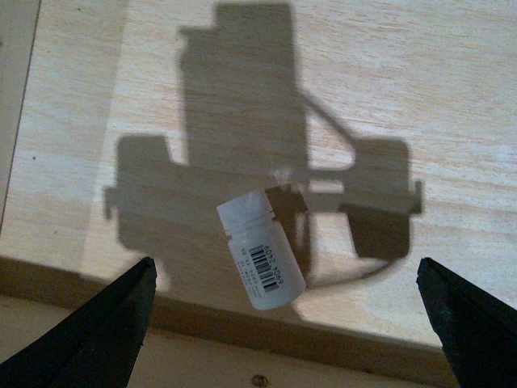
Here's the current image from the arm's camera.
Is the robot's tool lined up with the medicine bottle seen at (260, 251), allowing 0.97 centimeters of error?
nope
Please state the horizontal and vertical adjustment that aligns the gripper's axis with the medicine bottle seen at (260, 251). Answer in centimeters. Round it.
1 centimeter to the left / 2 centimeters down
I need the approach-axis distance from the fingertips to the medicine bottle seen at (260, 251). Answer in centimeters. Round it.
3 centimeters
